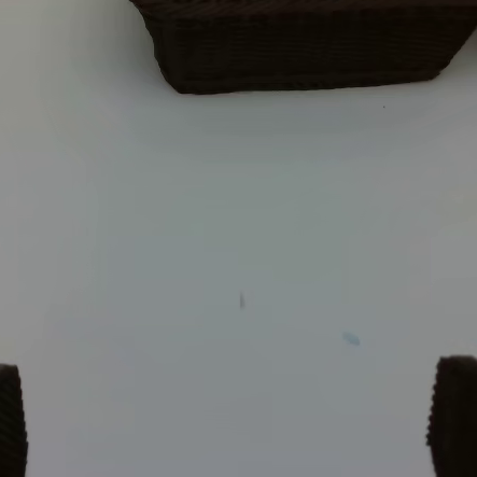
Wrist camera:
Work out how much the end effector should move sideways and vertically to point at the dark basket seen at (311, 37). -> 76 mm right / 11 mm up
